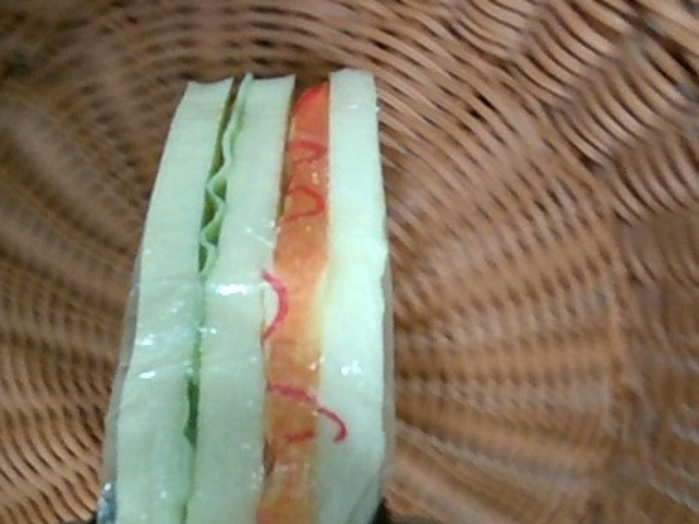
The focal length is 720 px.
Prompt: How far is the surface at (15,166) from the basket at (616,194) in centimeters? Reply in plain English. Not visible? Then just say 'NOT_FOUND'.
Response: I get 16.9 cm.

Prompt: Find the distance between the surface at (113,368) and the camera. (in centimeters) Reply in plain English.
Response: Close to 21.6 cm.

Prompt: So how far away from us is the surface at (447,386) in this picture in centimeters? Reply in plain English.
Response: Looks like 20.8 cm.

